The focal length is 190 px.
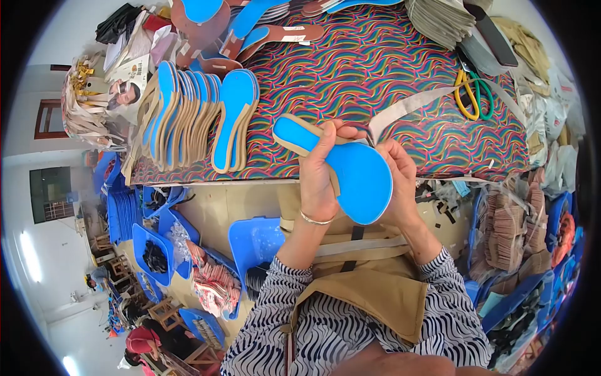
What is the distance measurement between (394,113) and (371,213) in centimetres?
19.9

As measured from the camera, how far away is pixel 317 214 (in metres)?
0.268

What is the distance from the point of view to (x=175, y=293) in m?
1.731

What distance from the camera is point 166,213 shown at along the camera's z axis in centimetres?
131.1

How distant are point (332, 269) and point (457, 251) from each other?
0.980 meters

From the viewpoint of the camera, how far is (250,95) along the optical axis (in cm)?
34.2

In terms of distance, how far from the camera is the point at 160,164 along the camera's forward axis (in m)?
0.338

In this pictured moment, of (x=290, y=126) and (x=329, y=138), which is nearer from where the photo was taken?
(x=329, y=138)

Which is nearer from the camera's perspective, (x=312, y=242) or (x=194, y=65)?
(x=312, y=242)

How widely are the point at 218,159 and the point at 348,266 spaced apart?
35.6 cm

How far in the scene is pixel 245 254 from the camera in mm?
1151

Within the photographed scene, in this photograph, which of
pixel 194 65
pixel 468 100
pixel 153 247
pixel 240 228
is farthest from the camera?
pixel 153 247

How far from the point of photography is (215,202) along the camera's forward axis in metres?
1.331

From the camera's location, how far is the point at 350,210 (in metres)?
0.231

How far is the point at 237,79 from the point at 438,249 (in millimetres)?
506

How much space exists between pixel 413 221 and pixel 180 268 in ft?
6.001

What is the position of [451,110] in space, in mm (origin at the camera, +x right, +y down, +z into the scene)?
(289, -141, 257)

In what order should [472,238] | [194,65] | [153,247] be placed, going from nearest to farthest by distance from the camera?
1. [194,65]
2. [472,238]
3. [153,247]

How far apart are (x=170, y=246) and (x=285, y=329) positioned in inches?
60.02

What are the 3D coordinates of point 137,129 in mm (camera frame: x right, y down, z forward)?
(-594, -207, 500)

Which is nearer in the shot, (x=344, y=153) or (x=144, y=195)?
(x=344, y=153)

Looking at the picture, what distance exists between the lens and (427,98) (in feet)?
0.869

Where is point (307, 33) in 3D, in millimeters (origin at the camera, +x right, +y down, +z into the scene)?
(18, -330, 321)
